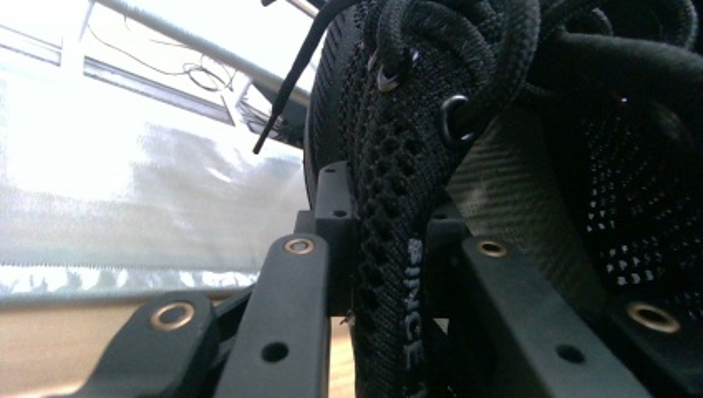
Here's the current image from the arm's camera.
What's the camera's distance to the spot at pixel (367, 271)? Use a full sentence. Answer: Seen from the camera, the spot at pixel (367, 271) lies at a depth of 3.2 in.
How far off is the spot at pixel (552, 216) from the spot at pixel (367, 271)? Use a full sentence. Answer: The Euclidean distance from the spot at pixel (367, 271) to the spot at pixel (552, 216) measures 3.1 in.
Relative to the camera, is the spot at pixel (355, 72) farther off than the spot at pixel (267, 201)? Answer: No
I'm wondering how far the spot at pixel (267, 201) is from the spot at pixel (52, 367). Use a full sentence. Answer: In the real scene, the spot at pixel (52, 367) and the spot at pixel (267, 201) are separated by 10.9 in, point to point.
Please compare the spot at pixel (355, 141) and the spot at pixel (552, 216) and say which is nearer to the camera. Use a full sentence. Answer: Looking at the spot at pixel (355, 141) and the spot at pixel (552, 216), what sits nearer the lens is the spot at pixel (355, 141).
